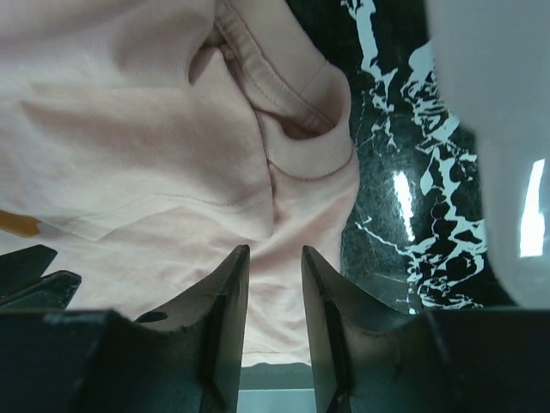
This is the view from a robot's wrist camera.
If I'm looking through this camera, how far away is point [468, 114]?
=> 14.6 centimetres
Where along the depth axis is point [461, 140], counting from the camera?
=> 15.6 centimetres
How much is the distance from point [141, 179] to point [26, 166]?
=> 6.6 centimetres
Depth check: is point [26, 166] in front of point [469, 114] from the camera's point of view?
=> No
